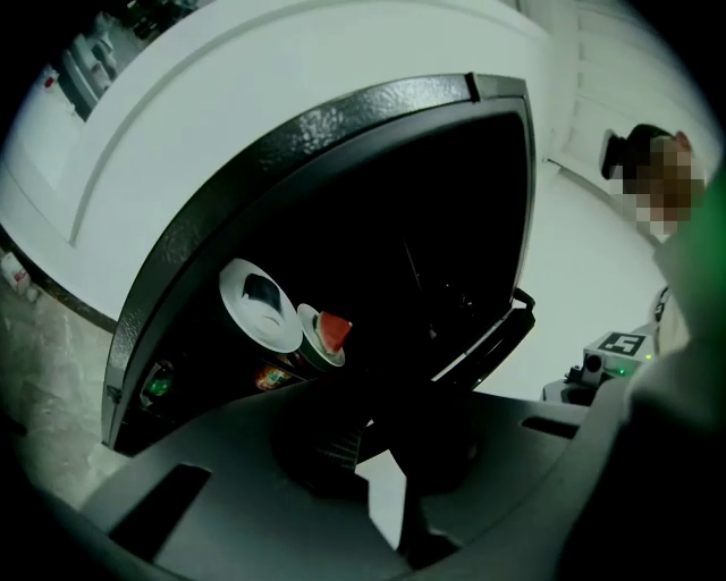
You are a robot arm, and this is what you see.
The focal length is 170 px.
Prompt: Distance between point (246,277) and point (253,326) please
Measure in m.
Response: 0.071 m.

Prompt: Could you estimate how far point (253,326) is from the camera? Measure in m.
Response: 0.179 m.

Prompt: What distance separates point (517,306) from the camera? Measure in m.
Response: 0.286 m.

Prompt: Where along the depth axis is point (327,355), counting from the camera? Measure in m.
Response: 0.294 m.

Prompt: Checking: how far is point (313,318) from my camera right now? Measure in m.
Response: 0.347 m.

